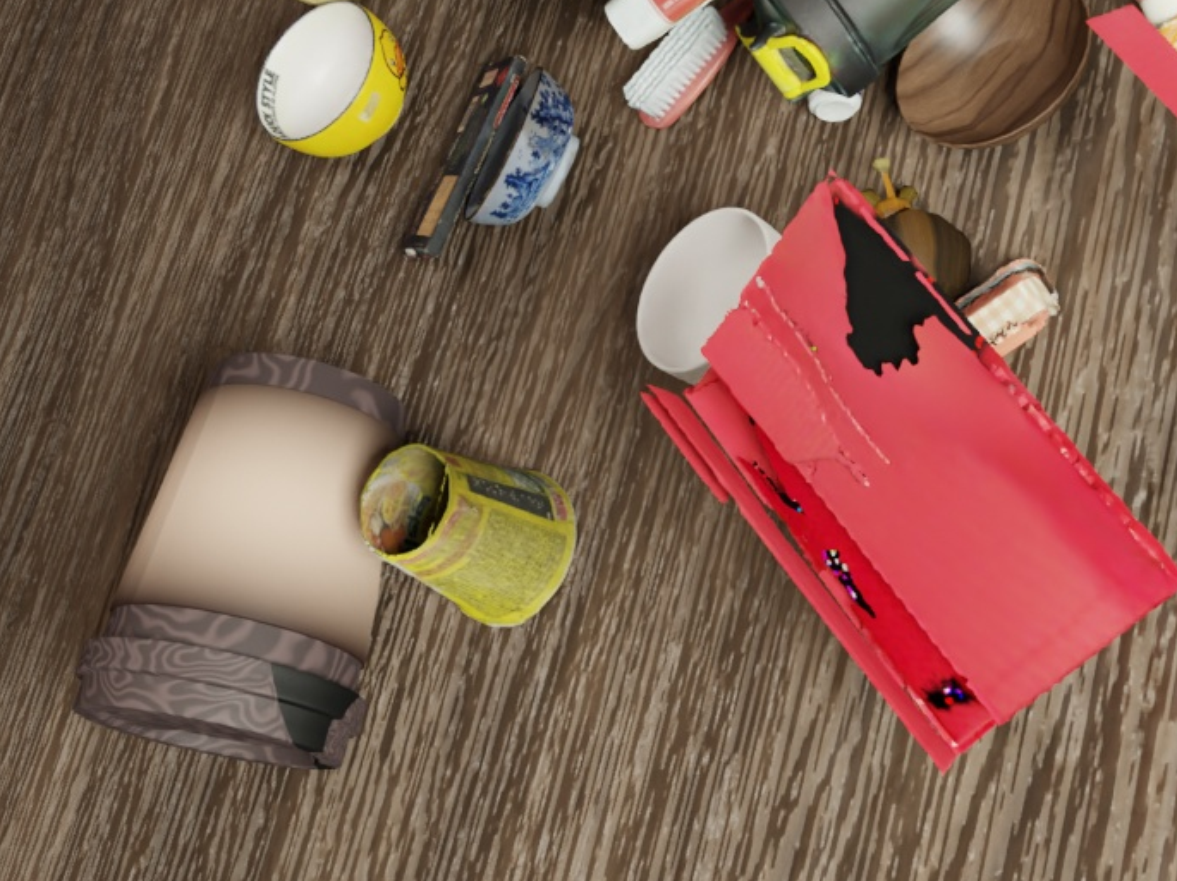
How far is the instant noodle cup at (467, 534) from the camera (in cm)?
94.3
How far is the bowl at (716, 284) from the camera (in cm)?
92.6
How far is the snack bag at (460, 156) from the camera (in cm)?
110.0
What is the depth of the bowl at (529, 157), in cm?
105.2
